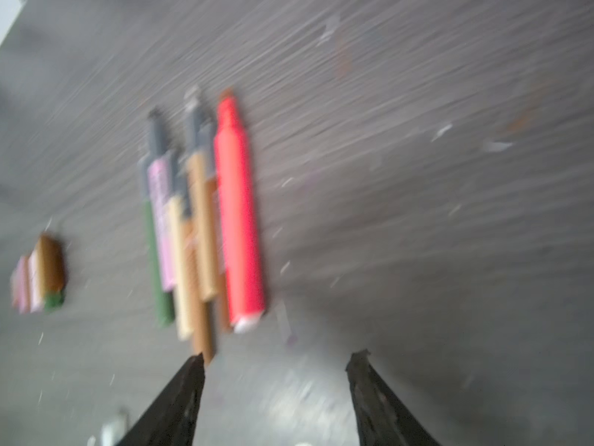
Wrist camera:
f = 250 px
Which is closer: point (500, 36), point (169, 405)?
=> point (169, 405)
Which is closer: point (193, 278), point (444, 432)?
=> point (444, 432)
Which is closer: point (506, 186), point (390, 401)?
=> point (390, 401)
